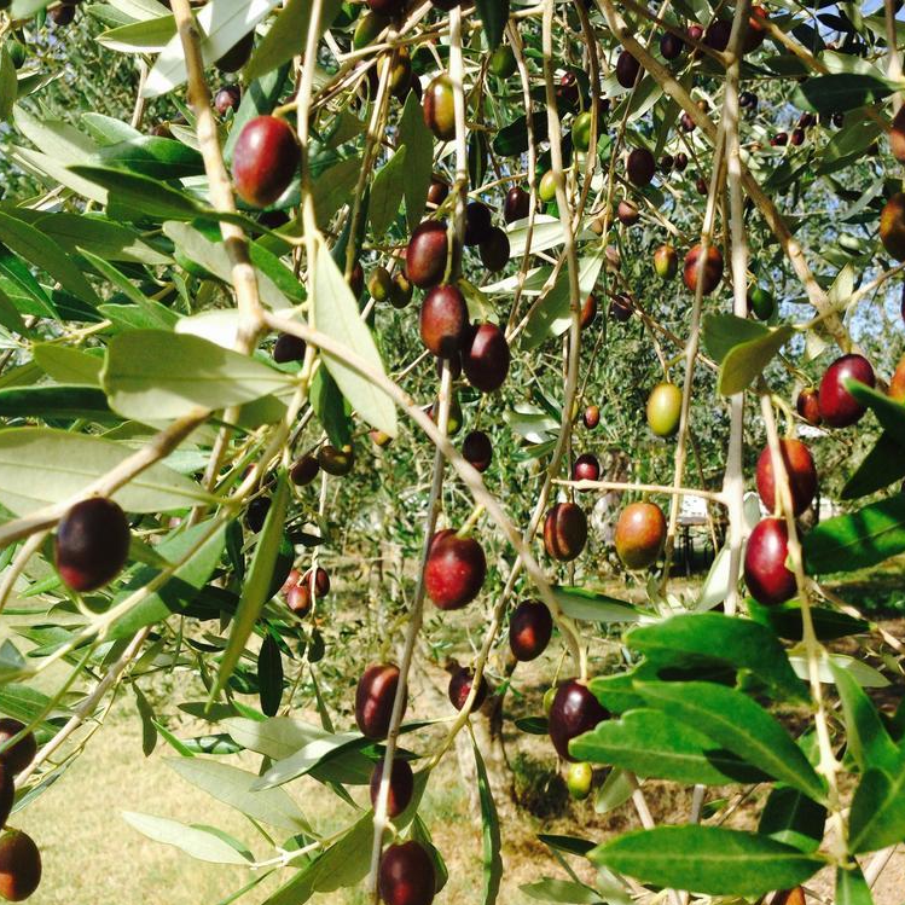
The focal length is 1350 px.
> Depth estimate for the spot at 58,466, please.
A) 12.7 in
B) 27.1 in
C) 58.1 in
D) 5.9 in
A
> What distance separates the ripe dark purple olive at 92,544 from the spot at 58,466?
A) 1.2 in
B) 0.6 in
A
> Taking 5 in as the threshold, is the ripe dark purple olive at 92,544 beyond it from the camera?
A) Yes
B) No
A
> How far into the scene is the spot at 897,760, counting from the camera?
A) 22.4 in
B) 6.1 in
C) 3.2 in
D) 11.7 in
D
